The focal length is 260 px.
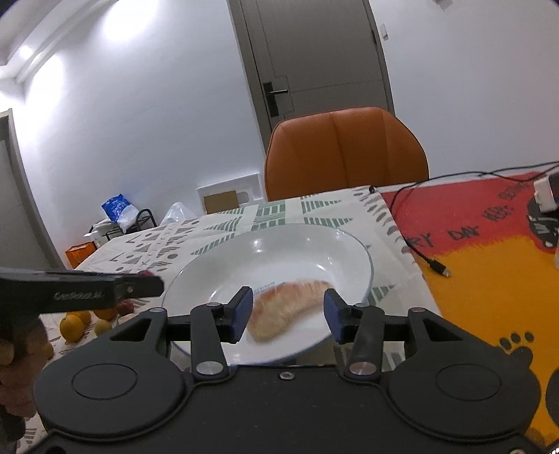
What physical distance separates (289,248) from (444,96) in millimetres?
1049

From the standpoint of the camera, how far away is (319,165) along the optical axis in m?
0.730

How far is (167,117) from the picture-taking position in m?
1.566

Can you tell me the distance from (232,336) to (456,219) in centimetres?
36.4

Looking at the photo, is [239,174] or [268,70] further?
[239,174]

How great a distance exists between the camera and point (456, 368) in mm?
48

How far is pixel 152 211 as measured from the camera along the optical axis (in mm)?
1872

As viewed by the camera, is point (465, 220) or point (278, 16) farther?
point (278, 16)

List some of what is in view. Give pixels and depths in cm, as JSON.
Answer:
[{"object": "peeled fruit segment", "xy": [287, 307], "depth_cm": 22.4}]

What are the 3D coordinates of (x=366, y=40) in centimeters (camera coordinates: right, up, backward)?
(50.8, 121.9, -128.4)

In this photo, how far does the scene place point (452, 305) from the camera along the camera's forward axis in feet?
0.646

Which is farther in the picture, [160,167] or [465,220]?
[160,167]

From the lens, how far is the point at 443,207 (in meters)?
0.368

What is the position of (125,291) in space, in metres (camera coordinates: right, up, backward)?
(-0.115, -0.043, -0.157)

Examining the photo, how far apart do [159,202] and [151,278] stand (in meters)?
1.882

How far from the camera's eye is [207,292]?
27.7cm

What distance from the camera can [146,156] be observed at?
1691mm

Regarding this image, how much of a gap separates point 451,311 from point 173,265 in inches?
14.56
